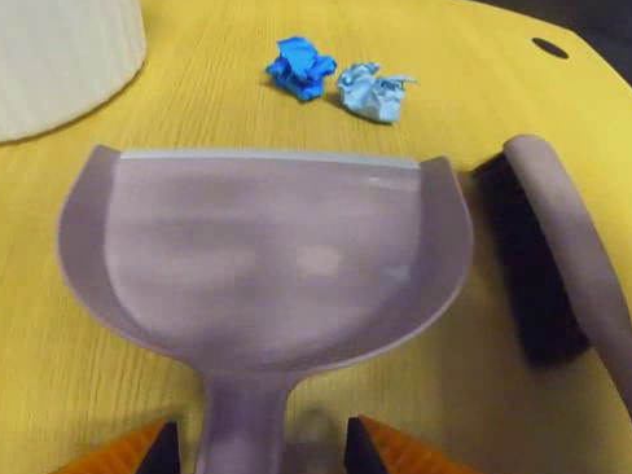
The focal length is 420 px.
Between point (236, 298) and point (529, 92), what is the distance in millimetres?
338

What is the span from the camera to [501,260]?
8.57 inches

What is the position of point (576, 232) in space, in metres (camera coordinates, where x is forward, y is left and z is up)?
(0.172, -0.126, 0.007)

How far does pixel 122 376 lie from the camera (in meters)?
0.162

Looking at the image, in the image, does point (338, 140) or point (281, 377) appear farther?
point (338, 140)

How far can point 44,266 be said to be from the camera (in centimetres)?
18.9

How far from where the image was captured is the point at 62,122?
249 mm

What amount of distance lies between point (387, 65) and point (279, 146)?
147mm

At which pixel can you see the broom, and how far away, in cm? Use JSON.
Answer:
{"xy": [579, 263], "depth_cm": 16.3}

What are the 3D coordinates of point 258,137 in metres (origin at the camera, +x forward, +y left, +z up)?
(0.255, 0.035, 0.072)

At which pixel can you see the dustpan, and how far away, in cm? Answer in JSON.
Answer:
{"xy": [266, 244], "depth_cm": 19.3}

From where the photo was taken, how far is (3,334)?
16.4 cm

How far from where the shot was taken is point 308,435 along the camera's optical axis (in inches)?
6.18

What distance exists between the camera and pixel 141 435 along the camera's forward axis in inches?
4.30

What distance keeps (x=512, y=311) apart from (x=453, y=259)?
0.223 ft

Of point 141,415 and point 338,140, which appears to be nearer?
point 141,415

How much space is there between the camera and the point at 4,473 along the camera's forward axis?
123mm

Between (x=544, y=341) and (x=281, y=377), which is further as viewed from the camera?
(x=544, y=341)

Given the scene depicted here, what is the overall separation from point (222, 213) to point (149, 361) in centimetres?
8.8
